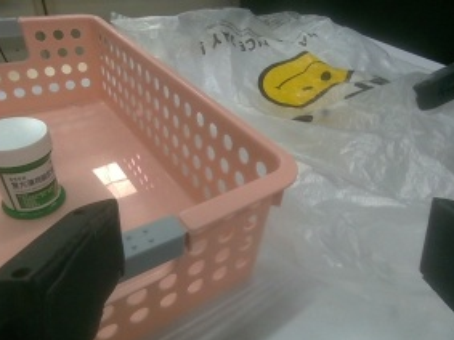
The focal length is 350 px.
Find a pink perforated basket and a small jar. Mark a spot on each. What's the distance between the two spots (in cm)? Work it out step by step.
Pink perforated basket: pixel (153, 148), depth ≈ 28.9 cm
Small jar: pixel (12, 140), depth ≈ 20.2 cm
Offset in the image plane ≈ 6.2 cm
Depth offset = 28.9 - 20.2 = 8.7 cm
Distance = sqrt(offset in the image plane^2 + depth offset^2) = sqrt(6.2^2 + 8.7^2) = 10.7 cm
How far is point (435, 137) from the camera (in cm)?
36.3
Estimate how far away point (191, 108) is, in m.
0.22
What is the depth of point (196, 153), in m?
0.23
